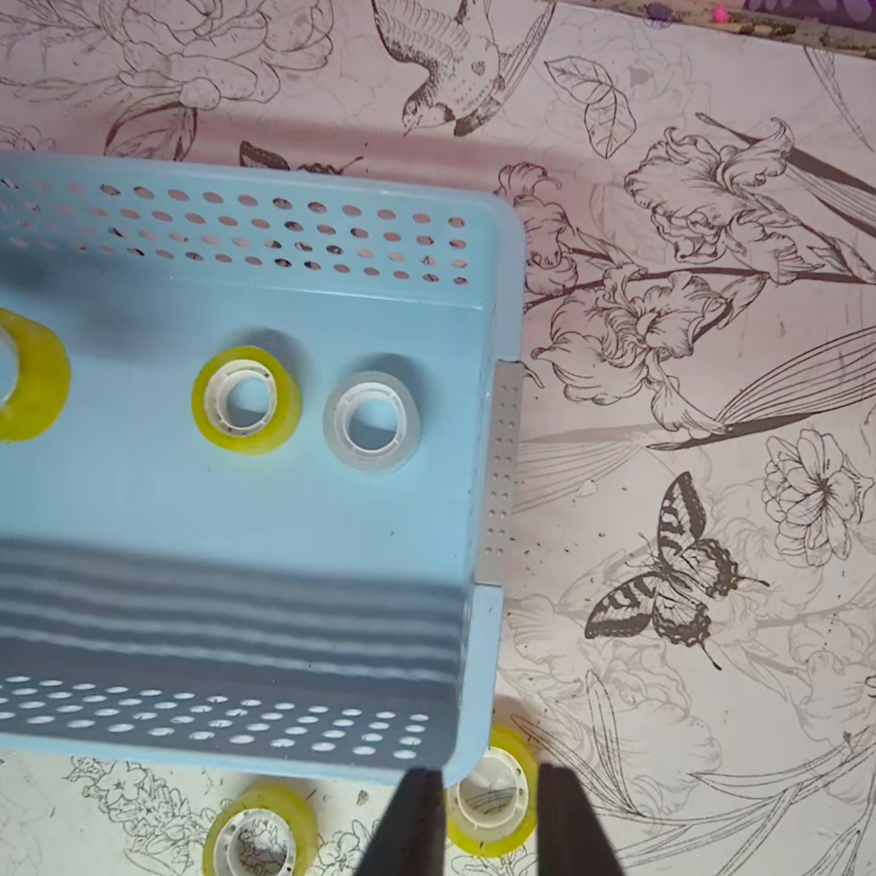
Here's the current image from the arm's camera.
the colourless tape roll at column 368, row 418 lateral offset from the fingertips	0.065 m to the left.
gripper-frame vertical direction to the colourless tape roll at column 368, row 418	Down.
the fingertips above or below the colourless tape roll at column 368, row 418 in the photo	Below.
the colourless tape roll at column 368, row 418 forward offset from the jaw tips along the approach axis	0.227 m.
